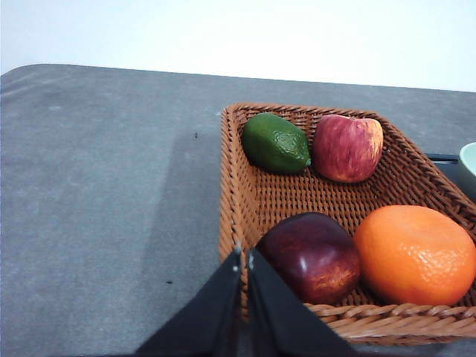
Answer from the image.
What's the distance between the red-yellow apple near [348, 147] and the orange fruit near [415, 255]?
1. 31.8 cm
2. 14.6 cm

2

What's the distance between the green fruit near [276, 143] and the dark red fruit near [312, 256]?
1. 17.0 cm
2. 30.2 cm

1

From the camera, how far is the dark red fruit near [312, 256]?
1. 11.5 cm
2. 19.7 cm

2

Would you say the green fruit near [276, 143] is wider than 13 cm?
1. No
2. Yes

1

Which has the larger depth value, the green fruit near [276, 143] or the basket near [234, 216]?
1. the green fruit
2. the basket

1

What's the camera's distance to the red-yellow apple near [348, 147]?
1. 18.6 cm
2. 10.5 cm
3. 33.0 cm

3

